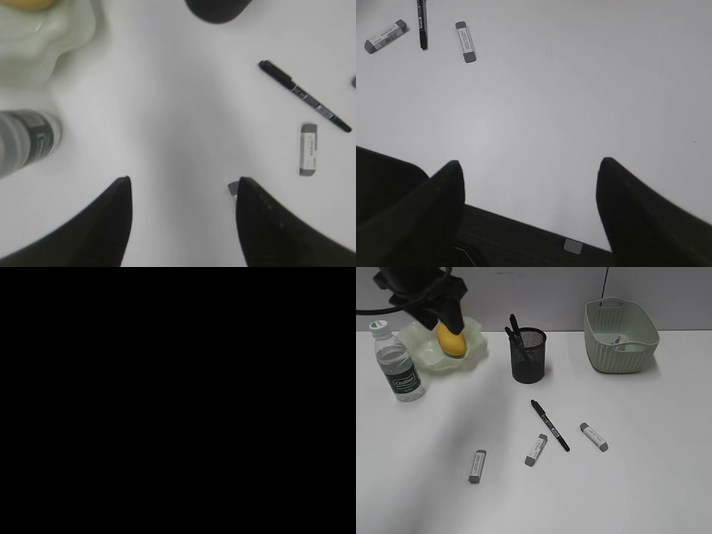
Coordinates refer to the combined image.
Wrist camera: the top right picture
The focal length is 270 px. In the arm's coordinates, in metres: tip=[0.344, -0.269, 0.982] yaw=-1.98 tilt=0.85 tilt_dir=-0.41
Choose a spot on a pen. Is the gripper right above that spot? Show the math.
Pen: at (421, 21)
Where the gripper would land: (529, 219)
Error right in the image ≈ -0.154 m
Error up in the image ≈ 0.271 m
Image right, in the arm's axes = (cos(yaw), sin(yaw)) = (cos(-1.98), sin(-1.98)) = (-0.398, -0.917)
Image up, in the arm's axes = (-sin(yaw), cos(yaw)) = (0.917, -0.398)
Move = error right × image right + error up × image up = -0.154 × (-0.398, -0.917) + 0.271 × (0.917, -0.398) = (0.310, 0.033) m
Target = tip + move = (0.344, -0.269) + (0.310, 0.033) = (0.654, -0.236) m
Distance to move = √(0.310² + 0.033²) = 0.312 m
Lined up (within 0.02 m)? 0.312 ≥ 0.02, so no
